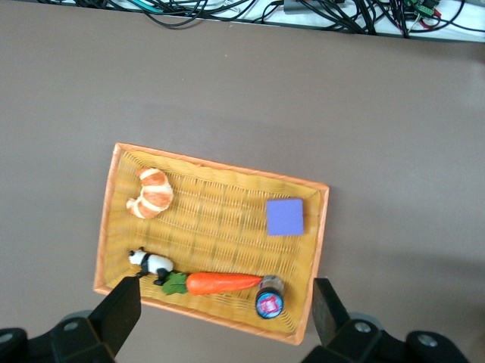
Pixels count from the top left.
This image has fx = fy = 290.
If the end effector travels 0.2 m straight along where it's pointed, does it stop short of the basket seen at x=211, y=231?
yes
Is it a move to the right to line the TCP up with the basket?
no
